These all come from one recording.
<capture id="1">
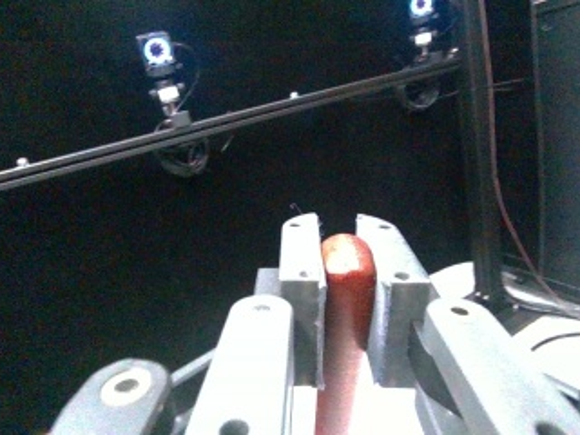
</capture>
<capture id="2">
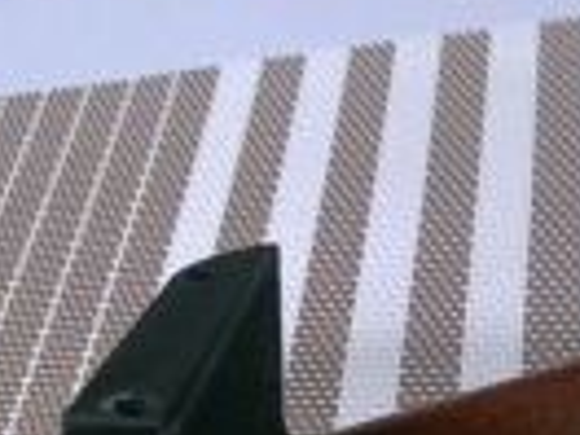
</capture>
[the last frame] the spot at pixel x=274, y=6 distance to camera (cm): 24.6
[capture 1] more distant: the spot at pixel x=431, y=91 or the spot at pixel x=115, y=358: spot at pixel x=431, y=91
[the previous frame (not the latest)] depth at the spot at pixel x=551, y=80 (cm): 126.1
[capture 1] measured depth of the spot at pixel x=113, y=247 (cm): 102.6
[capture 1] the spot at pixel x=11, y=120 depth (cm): 85.9
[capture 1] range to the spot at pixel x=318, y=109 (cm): 119.8
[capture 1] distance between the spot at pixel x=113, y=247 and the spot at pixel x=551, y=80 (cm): 143.2
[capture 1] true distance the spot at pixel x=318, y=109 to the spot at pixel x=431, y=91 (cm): 44.4
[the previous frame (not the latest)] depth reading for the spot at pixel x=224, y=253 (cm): 116.6
